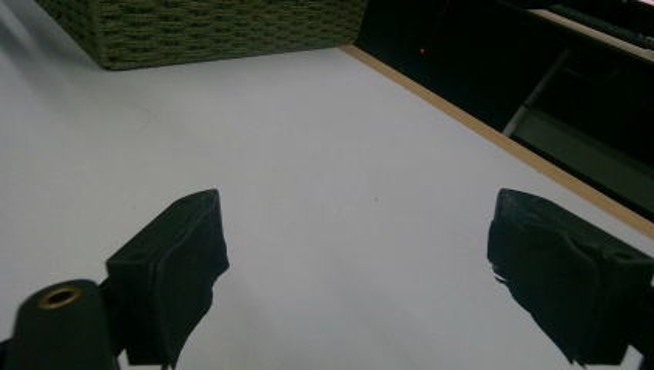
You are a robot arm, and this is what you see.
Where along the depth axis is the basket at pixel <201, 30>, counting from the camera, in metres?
The basket at pixel <201, 30> sits about 0.345 metres away.
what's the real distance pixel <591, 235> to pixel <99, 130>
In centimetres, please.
I'd say 28.8 centimetres.
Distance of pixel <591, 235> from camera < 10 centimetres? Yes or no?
Yes.
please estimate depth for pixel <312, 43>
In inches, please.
Maybe 18.5 inches.
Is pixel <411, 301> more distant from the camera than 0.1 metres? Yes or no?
Yes.
